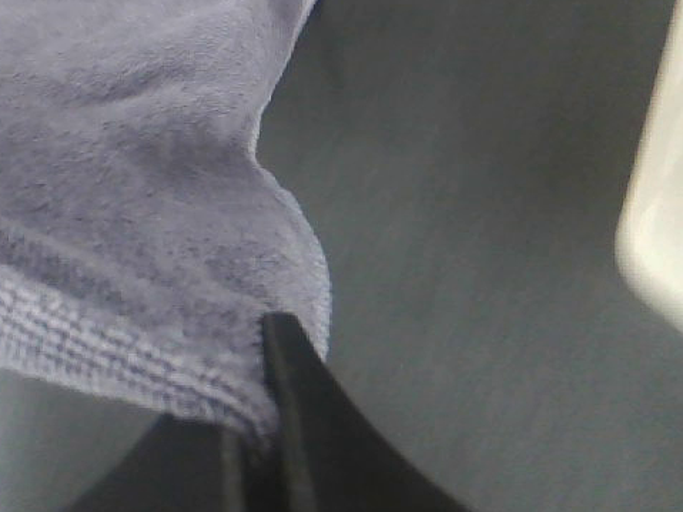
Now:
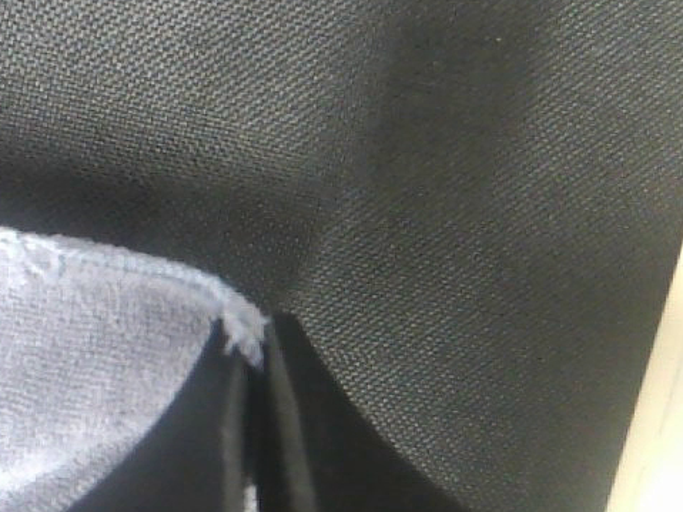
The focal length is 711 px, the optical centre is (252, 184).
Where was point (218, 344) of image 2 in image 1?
on the gripper
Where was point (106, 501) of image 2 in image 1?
on the gripper
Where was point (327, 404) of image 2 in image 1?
on the gripper
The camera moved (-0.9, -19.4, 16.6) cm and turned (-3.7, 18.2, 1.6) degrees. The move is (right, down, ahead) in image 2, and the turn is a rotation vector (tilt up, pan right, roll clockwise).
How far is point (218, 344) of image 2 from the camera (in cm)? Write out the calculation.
In image 1: it moves with the camera, so can't triangulate
Depth ≈ 10.3 cm
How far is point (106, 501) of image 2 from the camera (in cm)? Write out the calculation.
In image 1: it moves with the camera, so can't triangulate
Depth ≈ 6.7 cm
